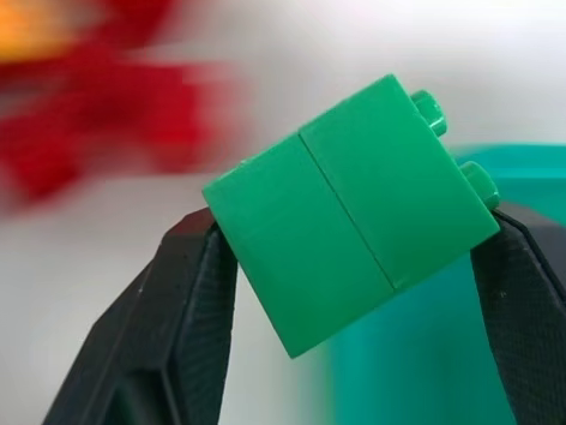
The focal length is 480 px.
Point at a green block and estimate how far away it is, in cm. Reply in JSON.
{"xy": [414, 205], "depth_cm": 8.0}
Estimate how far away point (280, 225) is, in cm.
8.1
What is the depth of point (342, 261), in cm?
8.0
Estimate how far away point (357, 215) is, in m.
0.081
